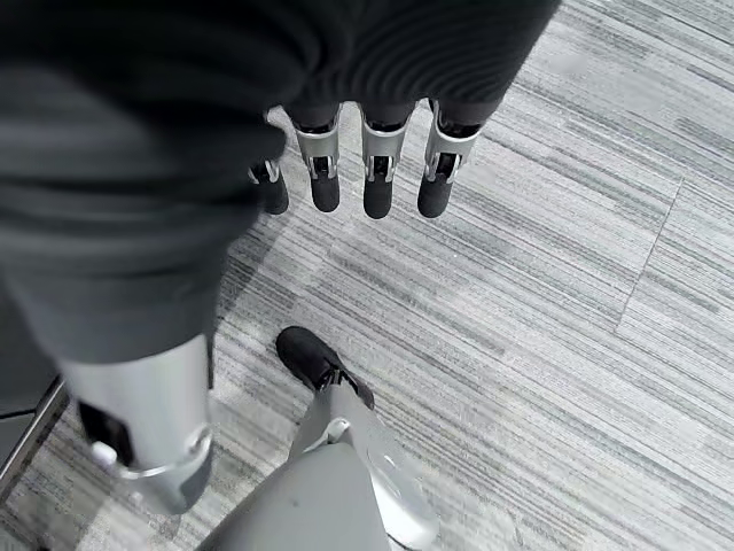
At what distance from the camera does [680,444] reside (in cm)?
53.0

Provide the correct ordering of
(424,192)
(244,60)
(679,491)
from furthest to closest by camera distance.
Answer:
1. (679,491)
2. (424,192)
3. (244,60)

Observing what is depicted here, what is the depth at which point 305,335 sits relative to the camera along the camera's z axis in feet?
1.89

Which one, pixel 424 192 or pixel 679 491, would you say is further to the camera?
pixel 679 491

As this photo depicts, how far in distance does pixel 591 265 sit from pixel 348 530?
1.910ft

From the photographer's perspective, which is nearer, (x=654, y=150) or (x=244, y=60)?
(x=244, y=60)

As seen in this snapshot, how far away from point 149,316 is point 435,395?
544 millimetres

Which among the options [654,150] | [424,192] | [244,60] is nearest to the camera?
[244,60]

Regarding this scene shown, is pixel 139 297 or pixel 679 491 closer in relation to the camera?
pixel 139 297

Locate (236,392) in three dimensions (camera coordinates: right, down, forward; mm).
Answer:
(-180, 157, 574)

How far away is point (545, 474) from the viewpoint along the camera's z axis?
53.1cm

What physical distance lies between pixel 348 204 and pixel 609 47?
1.854 ft

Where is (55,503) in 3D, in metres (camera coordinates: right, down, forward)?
(-0.454, 0.323, 0.554)

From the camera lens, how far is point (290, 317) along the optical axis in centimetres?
59.4

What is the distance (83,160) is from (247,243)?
1.958ft

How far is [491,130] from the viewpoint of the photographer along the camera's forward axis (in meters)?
0.64

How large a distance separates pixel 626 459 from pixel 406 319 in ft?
1.23

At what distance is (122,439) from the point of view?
0.251 feet

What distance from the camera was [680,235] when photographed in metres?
0.59

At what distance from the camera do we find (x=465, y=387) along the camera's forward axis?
55.9cm

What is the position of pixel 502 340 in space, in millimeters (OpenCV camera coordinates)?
(239, 74, 570)

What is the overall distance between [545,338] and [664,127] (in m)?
0.43

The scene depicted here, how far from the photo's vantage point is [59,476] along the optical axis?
0.56m
